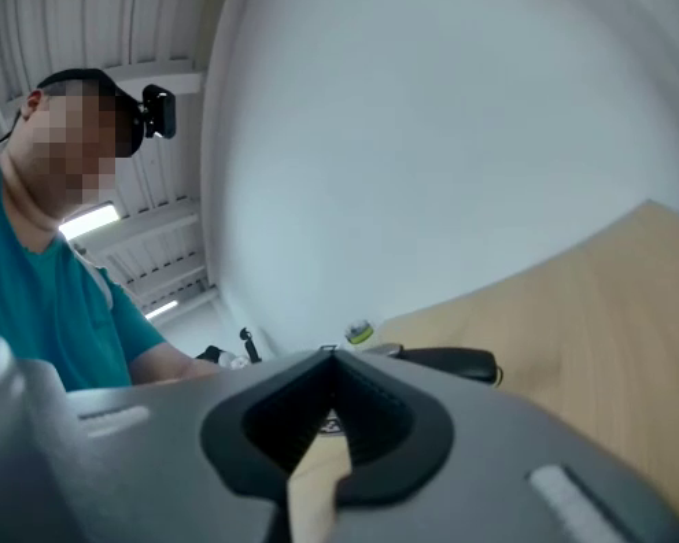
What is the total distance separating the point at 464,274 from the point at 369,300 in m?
0.431

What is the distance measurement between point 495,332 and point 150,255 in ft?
12.112

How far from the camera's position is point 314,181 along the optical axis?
2.608 feet

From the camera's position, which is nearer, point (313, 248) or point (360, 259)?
point (360, 259)

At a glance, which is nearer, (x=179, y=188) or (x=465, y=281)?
(x=465, y=281)

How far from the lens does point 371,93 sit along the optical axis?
0.483 metres

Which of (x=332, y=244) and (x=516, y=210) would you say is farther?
(x=332, y=244)

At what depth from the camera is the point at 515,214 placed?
0.407 metres

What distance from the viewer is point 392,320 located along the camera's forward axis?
0.815 meters

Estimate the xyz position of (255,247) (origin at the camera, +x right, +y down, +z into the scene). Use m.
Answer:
(-0.641, -0.179, 1.515)

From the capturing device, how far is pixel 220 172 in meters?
1.404

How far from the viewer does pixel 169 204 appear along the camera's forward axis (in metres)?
1.858

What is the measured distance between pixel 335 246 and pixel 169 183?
2014 millimetres

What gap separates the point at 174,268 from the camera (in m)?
3.004

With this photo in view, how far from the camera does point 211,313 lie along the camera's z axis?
429.9cm

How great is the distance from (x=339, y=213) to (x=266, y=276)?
105.0 cm

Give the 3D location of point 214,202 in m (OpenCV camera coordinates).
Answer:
(-1.218, -0.663, 1.768)

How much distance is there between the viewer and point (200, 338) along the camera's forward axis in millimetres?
4018

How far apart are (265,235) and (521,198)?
4.265 feet

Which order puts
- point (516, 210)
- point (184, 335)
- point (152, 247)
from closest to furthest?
point (516, 210) < point (152, 247) < point (184, 335)

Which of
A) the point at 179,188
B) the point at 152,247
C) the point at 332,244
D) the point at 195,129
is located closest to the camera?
the point at 332,244

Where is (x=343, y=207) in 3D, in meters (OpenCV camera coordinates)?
(0.016, -0.240, 0.760)

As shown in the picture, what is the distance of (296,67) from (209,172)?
1.314 metres
